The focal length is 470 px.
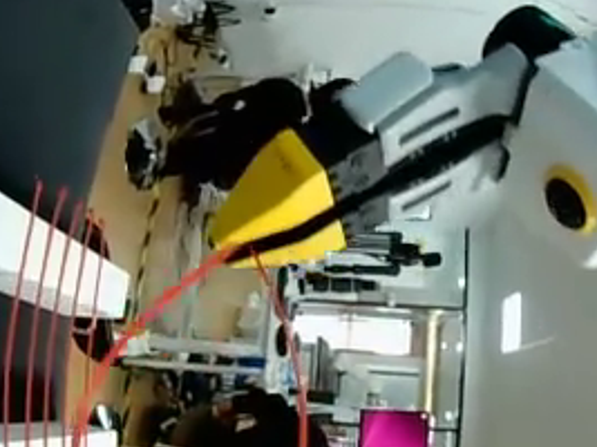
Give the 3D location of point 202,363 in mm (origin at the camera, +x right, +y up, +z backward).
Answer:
(-602, -824, -2747)

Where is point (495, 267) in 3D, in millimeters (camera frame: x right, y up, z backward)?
(2305, -458, -5202)

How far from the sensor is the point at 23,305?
20.99 inches

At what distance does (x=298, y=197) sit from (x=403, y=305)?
17.462ft

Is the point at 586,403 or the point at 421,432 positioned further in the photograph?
the point at 586,403

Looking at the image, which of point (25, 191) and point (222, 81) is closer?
point (25, 191)

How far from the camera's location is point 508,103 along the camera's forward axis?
16.8 centimetres

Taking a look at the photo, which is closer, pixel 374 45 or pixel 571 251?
pixel 571 251

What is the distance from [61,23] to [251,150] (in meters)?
1.376

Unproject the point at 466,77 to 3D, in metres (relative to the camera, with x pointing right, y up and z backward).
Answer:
(0.056, 0.054, -0.154)

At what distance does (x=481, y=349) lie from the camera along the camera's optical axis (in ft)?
16.090

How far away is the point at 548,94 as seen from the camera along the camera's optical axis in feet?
0.482

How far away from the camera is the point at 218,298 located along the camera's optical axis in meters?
3.487

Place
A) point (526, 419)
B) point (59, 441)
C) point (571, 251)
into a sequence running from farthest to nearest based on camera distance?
point (526, 419), point (59, 441), point (571, 251)

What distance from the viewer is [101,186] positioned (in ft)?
6.505

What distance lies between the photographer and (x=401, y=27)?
2.891m

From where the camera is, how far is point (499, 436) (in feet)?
14.208

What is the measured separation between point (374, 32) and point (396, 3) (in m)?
0.319

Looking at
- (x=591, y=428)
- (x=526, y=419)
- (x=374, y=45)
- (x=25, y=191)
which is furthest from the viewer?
(x=526, y=419)

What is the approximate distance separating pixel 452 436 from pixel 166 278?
400.4 cm

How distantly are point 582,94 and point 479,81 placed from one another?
3.6 cm

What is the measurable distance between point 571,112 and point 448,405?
5325 mm

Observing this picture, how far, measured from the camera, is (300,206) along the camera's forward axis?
6.56 inches
